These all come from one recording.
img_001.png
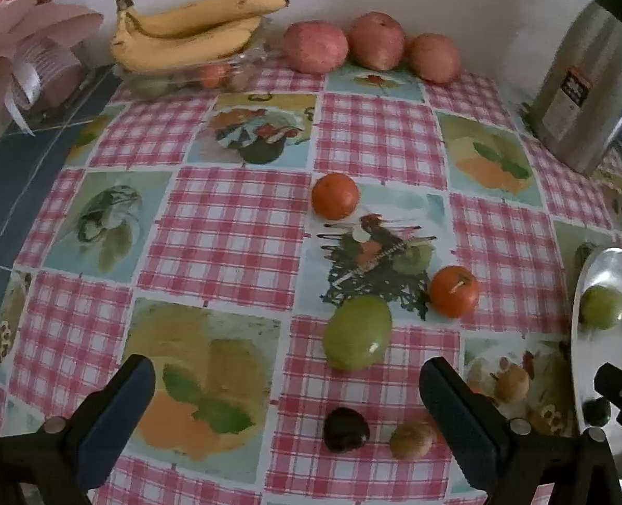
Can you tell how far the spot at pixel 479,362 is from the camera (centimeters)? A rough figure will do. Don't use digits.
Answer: Twenty centimetres.
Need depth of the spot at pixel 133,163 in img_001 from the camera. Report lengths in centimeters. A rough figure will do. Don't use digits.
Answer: Twenty-eight centimetres.
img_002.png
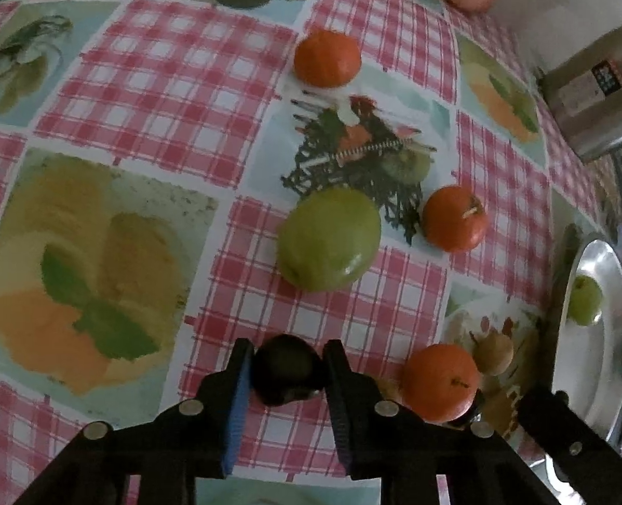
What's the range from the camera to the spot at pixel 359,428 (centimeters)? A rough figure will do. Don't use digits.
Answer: Seven centimetres.
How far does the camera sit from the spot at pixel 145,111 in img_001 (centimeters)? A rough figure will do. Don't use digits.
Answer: Thirty-two centimetres.
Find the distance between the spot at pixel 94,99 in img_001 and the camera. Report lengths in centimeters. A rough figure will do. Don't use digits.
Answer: Thirty-five centimetres.
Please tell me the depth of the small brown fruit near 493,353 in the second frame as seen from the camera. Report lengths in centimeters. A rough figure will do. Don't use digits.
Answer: Fifteen centimetres.
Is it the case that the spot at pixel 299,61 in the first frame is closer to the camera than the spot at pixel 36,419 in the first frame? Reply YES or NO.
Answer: NO.
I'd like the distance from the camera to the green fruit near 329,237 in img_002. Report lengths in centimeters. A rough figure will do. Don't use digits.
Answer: Twelve centimetres.
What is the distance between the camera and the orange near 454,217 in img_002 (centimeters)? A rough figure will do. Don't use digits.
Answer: Fifteen centimetres.
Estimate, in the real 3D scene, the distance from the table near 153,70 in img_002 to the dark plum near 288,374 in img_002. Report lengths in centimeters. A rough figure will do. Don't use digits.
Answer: Seventeen centimetres.
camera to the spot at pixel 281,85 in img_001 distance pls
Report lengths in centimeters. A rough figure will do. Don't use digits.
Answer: Thirty-three centimetres.
